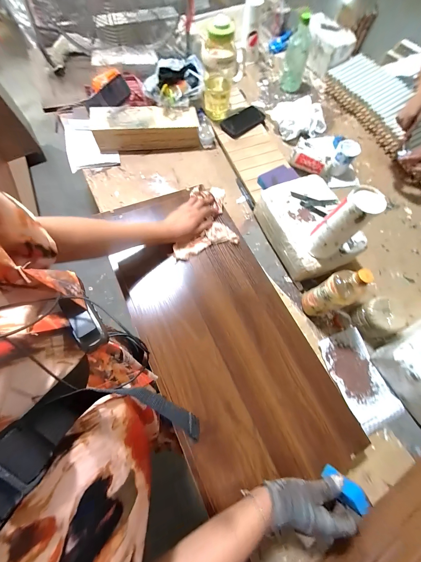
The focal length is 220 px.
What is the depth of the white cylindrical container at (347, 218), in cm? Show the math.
Opposite edges: (309, 252), (379, 191)
Physical size ~ 20.9 cm
Size in pixels = sqrt((379 - 309)**2 + (252 - 191)**2) = 93 px
Distance = focal length * physical size / size in pixels = 220 * 20.9 / 93 = 49.4 cm
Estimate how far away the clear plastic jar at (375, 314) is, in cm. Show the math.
Opposite edges: (367, 301), (395, 334)
Physical size ~ 11.4 cm
Size in pixels = sqrt((395 - 367)**2 + (334 - 301)**2) = 43 px
Distance = focal length * physical size / size in pixels = 220 * 11.4 / 43 = 58.3 cm
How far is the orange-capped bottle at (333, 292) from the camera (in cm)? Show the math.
Opposite edges: (302, 307), (373, 275)
Physical size ~ 18.4 cm
Size in pixels = sqrt((373 - 302)**2 + (307 - 275)**2) = 78 px
Distance = focal length * physical size / size in pixels = 220 * 18.4 / 78 = 51.9 cm
